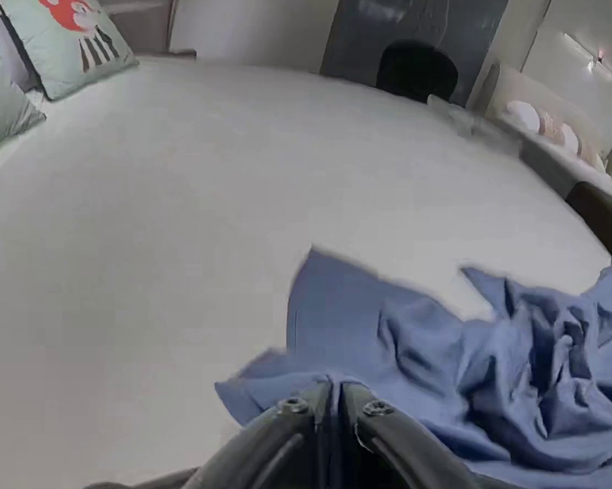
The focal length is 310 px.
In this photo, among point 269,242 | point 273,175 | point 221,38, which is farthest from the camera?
point 221,38

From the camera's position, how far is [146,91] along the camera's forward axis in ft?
2.119

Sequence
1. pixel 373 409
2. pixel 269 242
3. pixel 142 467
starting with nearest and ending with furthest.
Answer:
pixel 373 409 < pixel 142 467 < pixel 269 242

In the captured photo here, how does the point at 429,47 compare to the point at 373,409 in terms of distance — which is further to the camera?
the point at 429,47

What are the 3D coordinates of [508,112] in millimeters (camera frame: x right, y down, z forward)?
(1814, -1247, 2287)

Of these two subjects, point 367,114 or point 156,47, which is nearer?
point 367,114

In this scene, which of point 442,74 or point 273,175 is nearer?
point 273,175

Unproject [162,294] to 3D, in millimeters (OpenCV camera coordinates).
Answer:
(-125, 41, 250)

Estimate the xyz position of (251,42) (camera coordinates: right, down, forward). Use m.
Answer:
(-0.498, -1.684, 2.253)

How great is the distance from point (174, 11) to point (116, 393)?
283.2 cm

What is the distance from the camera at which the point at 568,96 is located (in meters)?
2.335

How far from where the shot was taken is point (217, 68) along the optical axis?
3.043 ft

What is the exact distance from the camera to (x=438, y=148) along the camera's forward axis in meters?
0.719

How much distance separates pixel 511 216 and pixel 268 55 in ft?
8.206

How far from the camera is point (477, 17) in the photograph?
202.4 centimetres

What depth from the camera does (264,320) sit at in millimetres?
253

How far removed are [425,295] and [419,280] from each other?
0.026m

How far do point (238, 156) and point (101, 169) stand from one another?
0.204 m

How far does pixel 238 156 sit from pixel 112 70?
0.686 metres

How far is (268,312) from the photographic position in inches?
10.25

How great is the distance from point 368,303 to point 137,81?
0.848 metres

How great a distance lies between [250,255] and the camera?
30.6 centimetres

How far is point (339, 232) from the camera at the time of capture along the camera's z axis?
364mm
